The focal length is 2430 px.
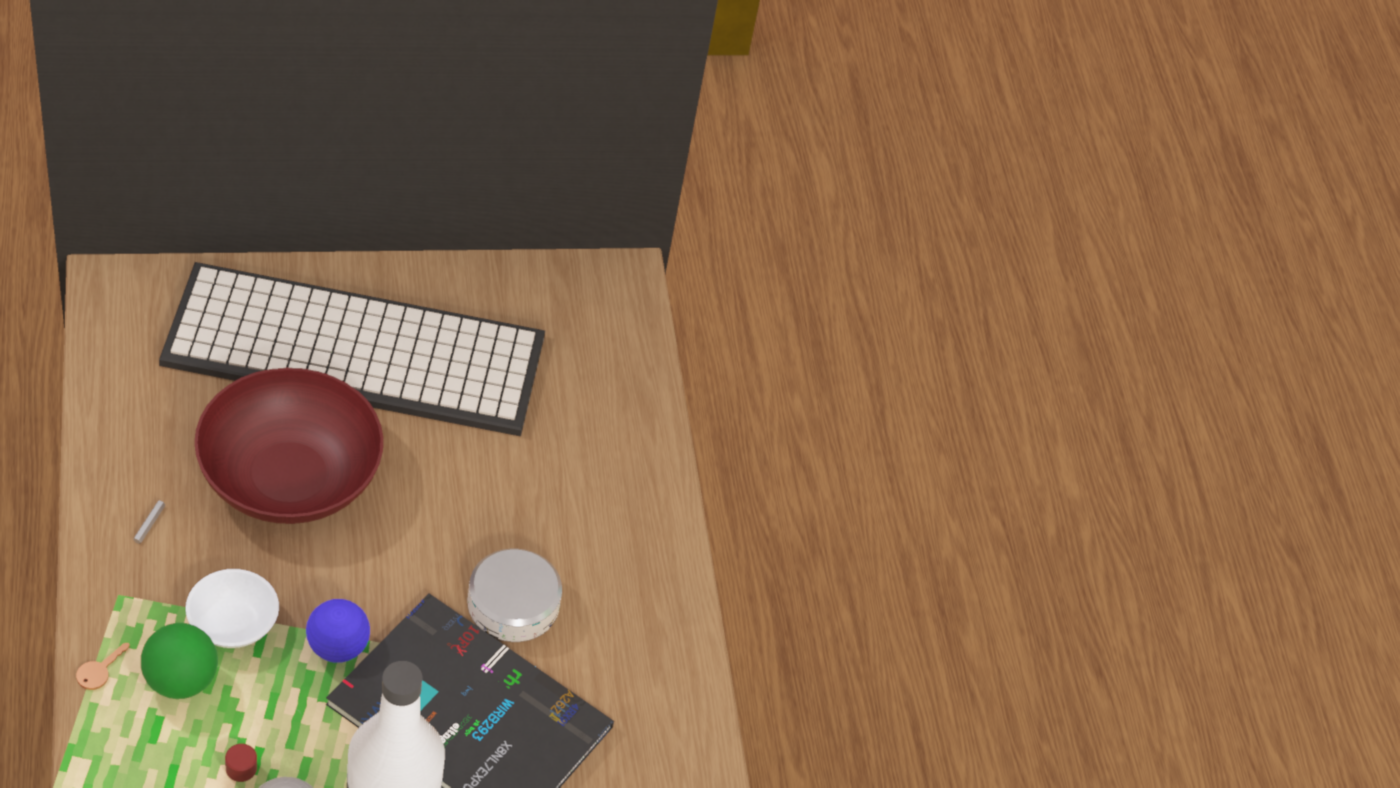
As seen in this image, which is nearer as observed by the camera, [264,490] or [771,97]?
[264,490]

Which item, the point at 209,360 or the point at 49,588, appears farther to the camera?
the point at 49,588

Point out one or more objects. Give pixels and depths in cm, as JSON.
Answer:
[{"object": "can", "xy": [514, 595], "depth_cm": 221.7}, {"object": "book", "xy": [479, 703], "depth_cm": 216.8}]

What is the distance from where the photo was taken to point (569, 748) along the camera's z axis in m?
2.152

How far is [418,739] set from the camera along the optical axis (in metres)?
1.891

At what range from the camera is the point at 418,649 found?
219.4cm

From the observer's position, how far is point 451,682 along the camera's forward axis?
7.144 ft

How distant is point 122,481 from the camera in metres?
2.278

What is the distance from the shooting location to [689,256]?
11.545 ft

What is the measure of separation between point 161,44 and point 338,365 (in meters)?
0.356

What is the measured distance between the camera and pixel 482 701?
7.119ft

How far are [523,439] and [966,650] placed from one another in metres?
0.987

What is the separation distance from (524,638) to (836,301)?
54.27 inches

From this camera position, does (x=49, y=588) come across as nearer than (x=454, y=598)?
No

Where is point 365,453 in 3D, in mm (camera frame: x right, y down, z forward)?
(-317, 56, 2305)

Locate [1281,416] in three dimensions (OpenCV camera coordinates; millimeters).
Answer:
(833, 32, 3484)

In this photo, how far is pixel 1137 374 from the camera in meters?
3.496

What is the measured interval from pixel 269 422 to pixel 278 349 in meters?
0.086
